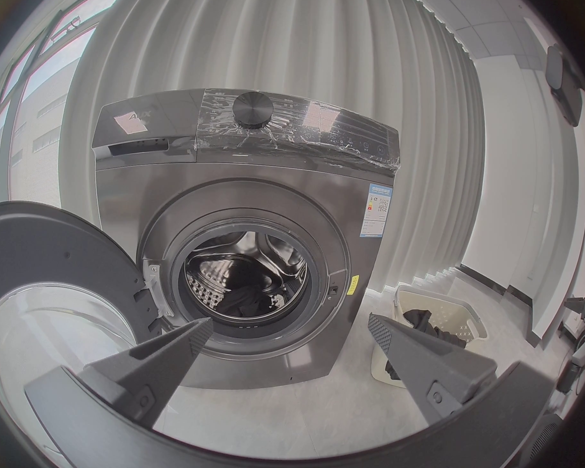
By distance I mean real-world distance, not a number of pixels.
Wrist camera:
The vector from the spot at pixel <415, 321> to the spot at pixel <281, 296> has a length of 50 centimetres.
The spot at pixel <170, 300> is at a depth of 28 centimetres.
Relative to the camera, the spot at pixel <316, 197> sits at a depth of 28 centimetres.
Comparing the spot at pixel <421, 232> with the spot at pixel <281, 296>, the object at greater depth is the spot at pixel <421, 232>.
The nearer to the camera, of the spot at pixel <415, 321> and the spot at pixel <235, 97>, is the spot at pixel <235, 97>.
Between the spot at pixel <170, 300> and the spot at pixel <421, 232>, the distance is 151 centimetres.
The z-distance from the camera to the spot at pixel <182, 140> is 19 centimetres.
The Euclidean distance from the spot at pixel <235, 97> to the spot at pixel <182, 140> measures 10 centimetres.
